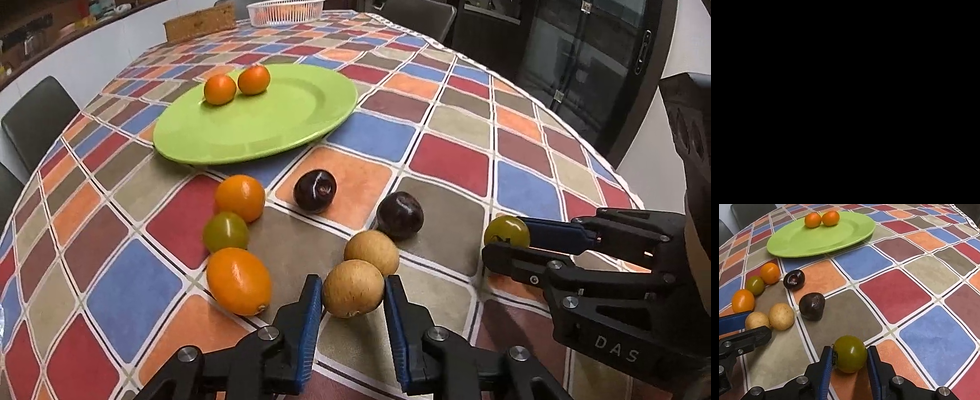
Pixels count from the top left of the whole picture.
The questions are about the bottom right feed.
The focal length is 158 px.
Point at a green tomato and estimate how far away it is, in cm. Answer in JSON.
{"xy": [850, 353], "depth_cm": 10.9}
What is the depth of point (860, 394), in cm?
11.3
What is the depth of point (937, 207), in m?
0.468
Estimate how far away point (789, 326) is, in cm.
15.2
